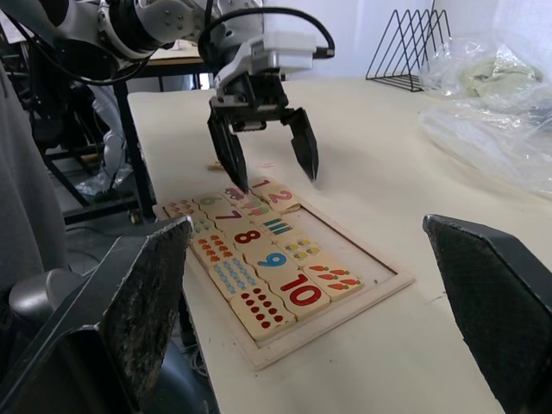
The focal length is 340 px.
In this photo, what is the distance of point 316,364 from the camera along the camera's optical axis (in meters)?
0.178

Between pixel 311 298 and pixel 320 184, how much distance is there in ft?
0.575

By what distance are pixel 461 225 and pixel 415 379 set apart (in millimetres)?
122

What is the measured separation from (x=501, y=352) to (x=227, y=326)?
6.11 inches

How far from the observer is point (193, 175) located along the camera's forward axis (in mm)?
390

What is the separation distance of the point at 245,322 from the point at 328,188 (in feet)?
0.642

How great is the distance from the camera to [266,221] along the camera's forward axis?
292 millimetres

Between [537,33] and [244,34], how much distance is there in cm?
80.9

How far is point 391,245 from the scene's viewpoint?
0.882 feet

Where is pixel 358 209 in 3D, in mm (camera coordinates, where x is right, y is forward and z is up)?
(80, 319, -5)

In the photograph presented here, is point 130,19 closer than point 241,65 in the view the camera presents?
No

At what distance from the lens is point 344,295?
0.706 feet

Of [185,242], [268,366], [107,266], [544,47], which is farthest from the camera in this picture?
[544,47]

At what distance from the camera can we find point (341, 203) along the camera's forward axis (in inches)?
12.95

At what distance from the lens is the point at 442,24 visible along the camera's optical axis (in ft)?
3.125

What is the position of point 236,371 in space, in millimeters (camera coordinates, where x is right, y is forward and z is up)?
(-20, 175, -88)

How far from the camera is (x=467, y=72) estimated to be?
0.626 meters

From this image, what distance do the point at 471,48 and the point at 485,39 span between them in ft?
0.114

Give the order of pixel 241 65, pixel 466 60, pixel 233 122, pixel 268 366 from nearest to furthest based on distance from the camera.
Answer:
pixel 268 366, pixel 241 65, pixel 233 122, pixel 466 60

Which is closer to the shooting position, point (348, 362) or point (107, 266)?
point (107, 266)

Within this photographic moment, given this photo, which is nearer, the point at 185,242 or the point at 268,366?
the point at 185,242

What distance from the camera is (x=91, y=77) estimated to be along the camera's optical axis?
1.268 feet

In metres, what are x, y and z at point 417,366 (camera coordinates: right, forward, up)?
(0.077, 0.176, -0.087)
